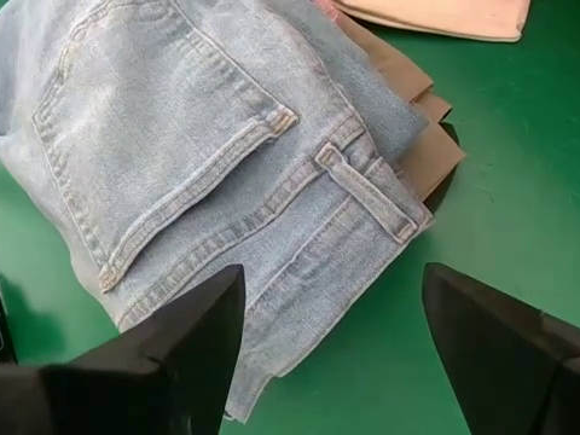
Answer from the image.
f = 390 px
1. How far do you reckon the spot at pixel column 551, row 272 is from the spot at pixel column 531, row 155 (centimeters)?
8.5 cm
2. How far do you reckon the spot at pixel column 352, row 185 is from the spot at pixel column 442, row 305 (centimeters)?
12.5 cm
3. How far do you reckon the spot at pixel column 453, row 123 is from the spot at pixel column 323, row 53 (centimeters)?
12.8 cm
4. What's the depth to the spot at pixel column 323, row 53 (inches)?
9.4 in
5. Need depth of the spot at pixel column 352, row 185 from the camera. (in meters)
0.213 m
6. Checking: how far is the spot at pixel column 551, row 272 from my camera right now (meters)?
0.261 m
